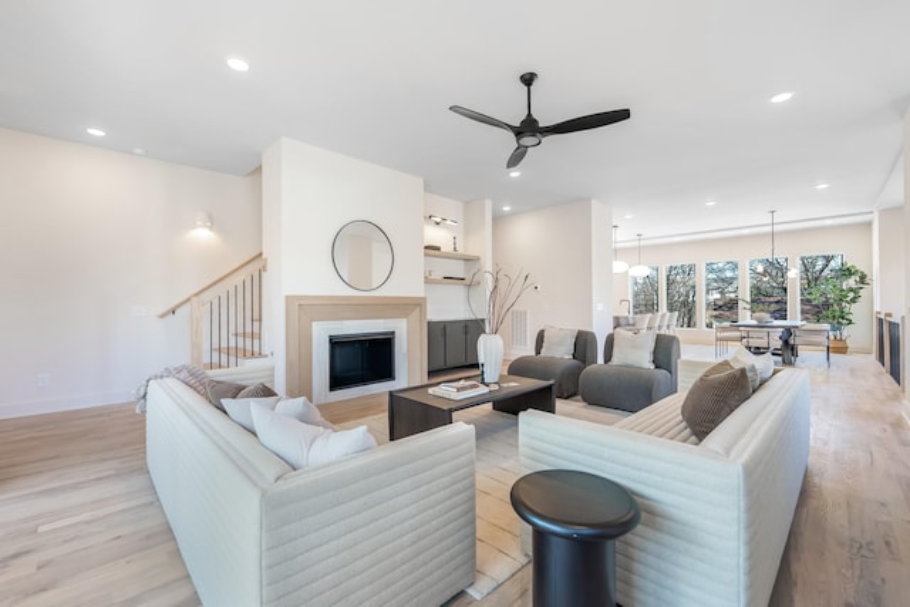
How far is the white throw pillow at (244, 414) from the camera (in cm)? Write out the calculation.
Edges: (220, 402), (279, 399)
Actual size ~ 24.2 cm
Apparent size = sqrt((279 - 220)**2 + (402 - 399)**2) = 59 px
Focal length ~ 400 px
Depth = focal length * actual size / apparent size = 400 * 24.2 / 59 = 164.1 cm
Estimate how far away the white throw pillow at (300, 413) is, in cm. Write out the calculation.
Edges: (275, 404), (332, 425)
Actual size ~ 25.6 cm
Apparent size = sqrt((332 - 275)**2 + (425 - 404)**2) = 61 px
Depth = focal length * actual size / apparent size = 400 * 25.6 / 61 = 167.9 cm
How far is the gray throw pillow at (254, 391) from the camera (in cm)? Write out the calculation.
Edges: (235, 397), (277, 395)
Actual size ~ 19.8 cm
Apparent size = sqrt((277 - 235)**2 + (397 - 395)**2) = 42 px
Depth = focal length * actual size / apparent size = 400 * 19.8 / 42 = 188.6 cm
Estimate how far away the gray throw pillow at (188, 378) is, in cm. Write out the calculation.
Edges: (170, 368), (209, 393)
Actual size ~ 26.5 cm
Apparent size = sqrt((209 - 170)**2 + (393 - 368)**2) = 46 px
Depth = focal length * actual size / apparent size = 400 * 26.5 / 46 = 230.4 cm
